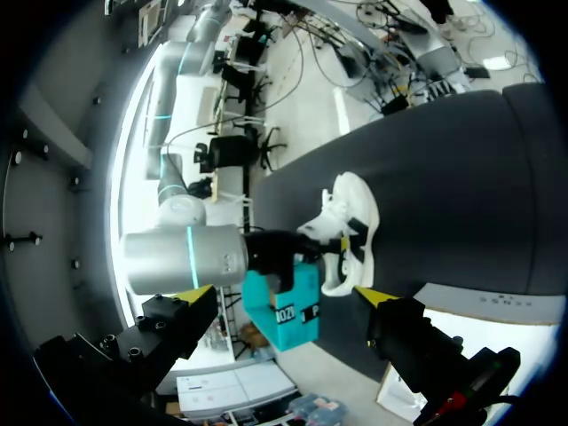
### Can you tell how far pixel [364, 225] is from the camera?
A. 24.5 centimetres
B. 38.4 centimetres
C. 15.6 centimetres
B. 38.4 centimetres

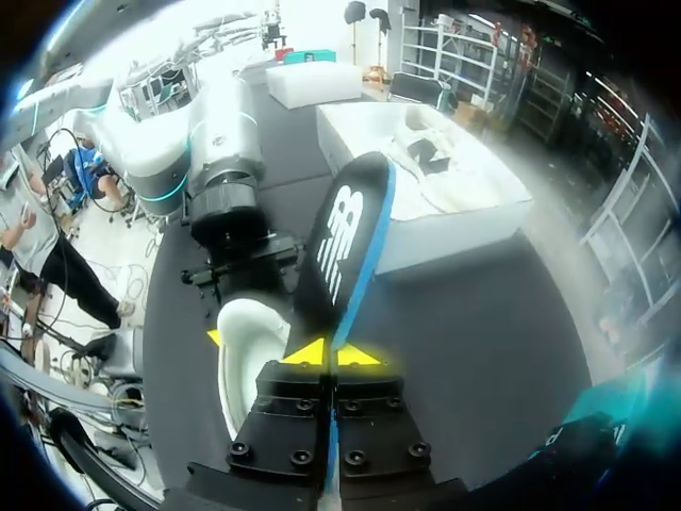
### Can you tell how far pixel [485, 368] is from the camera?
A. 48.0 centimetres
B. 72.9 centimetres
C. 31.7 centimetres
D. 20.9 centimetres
D. 20.9 centimetres

